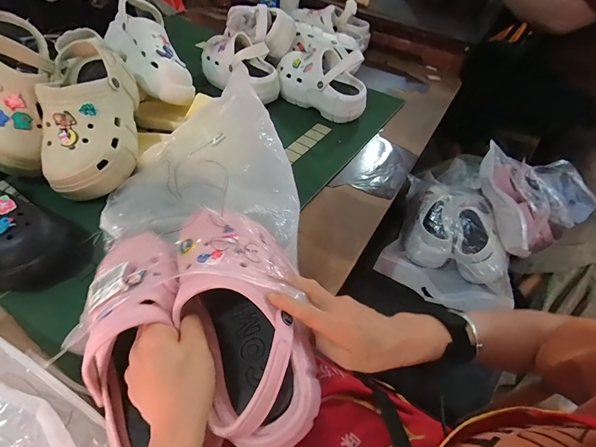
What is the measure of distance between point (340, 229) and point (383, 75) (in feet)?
2.31

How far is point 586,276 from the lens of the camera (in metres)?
0.65

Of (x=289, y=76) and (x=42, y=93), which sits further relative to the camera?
(x=289, y=76)

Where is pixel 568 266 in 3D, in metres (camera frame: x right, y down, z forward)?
(0.571, 0.091, 0.663)

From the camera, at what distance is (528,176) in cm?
77.0

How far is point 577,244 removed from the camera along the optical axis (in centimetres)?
65.1

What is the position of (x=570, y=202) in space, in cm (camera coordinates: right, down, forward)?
(77.3, -5.9, 89.2)

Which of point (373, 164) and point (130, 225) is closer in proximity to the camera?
point (130, 225)

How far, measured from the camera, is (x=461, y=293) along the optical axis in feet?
2.37

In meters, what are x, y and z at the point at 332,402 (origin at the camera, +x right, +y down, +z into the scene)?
(0.054, 0.283, 0.496)

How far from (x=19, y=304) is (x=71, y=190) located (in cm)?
17.2

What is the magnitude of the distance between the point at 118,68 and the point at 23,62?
0.414ft

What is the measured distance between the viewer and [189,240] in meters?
0.35

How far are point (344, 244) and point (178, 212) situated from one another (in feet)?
0.86

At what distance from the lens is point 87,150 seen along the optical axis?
0.47 metres

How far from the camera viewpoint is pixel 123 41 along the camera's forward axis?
0.66m

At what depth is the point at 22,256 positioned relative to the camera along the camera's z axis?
0.39m

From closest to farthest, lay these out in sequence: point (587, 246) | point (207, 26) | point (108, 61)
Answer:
point (108, 61) < point (587, 246) < point (207, 26)

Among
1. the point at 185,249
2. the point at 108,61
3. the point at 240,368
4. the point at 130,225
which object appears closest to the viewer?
the point at 240,368

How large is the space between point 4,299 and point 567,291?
100.7 cm

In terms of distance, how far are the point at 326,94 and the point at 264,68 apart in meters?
0.18

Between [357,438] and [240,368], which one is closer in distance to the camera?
[240,368]

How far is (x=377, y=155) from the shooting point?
26.12 inches
